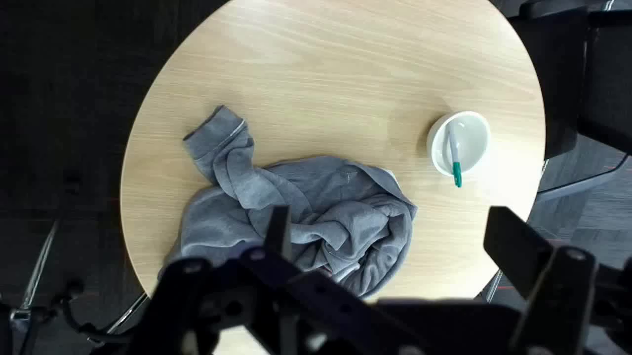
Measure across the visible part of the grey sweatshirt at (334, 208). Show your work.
Physical size: about 38.2 cm
Edges: (211, 187), (411, 222)
Size in pixels = sqrt((411 - 211)^2 + (222 - 187)^2) = 203 px
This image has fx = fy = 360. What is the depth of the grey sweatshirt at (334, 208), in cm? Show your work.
Distance = focal length * physical size / size in pixels = 360 * 38.2 / 203 = 67.7 cm
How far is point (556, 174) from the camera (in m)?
2.013
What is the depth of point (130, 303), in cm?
155.7
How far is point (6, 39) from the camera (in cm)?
112.3
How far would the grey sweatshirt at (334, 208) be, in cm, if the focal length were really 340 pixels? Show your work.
Distance = focal length * physical size / size in pixels = 340 * 38.2 / 203 = 64.0 cm
